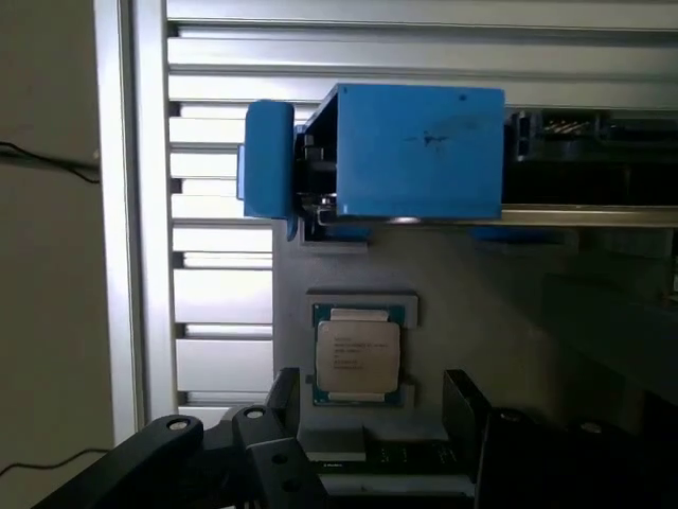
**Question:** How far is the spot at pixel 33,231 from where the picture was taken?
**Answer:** 39.7 in

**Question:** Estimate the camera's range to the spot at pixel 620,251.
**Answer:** 8.2 in

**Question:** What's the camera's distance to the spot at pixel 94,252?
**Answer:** 39.7 in

